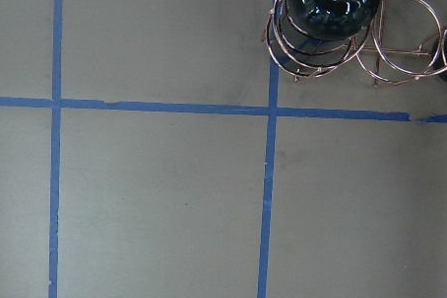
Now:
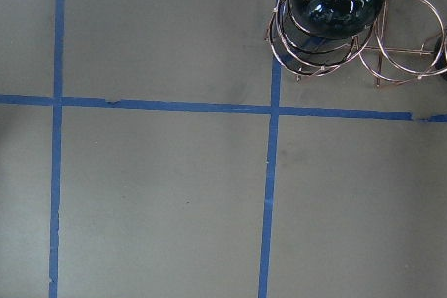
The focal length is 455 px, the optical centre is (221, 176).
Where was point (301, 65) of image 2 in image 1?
[299, 66]
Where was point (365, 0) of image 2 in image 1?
[361, 1]
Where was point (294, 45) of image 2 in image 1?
[292, 47]
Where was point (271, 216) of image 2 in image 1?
[270, 217]
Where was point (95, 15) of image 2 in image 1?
[93, 17]
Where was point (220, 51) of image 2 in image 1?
[217, 53]
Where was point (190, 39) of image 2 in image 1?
[188, 41]
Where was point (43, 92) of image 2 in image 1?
[42, 94]
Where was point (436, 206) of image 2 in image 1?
[435, 206]
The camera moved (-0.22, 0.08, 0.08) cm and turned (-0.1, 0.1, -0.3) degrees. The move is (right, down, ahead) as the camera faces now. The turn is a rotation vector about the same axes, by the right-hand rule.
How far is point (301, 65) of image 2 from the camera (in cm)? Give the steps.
Match in image 1: (299, 66)
Lens distortion: small
Corrected for the turn = (299, 66) rotated by (0.1, -0.1, 0.3) degrees = (299, 66)
Parallax in x = 299 - 301 = -2 px, too small to triangulate
Depth ≈ 48.1 cm
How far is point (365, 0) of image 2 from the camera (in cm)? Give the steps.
Match in image 1: (361, 1)
Lens distortion: small
Corrected for the turn = (361, 1) rotated by (0.1, -0.1, 0.3) degrees = (361, 1)
Parallax in x = 361 - 365 = -4 px, too small to triangulate
Depth ≈ 33.0 cm
